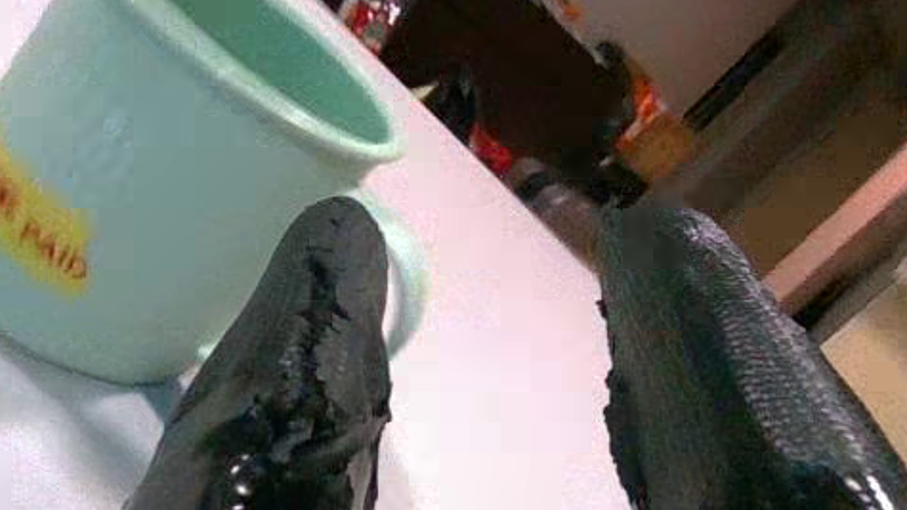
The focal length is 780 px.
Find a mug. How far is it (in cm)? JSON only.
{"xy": [155, 163], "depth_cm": 14.2}
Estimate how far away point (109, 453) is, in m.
0.158
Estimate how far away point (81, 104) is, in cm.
14.2
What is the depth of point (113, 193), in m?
0.144
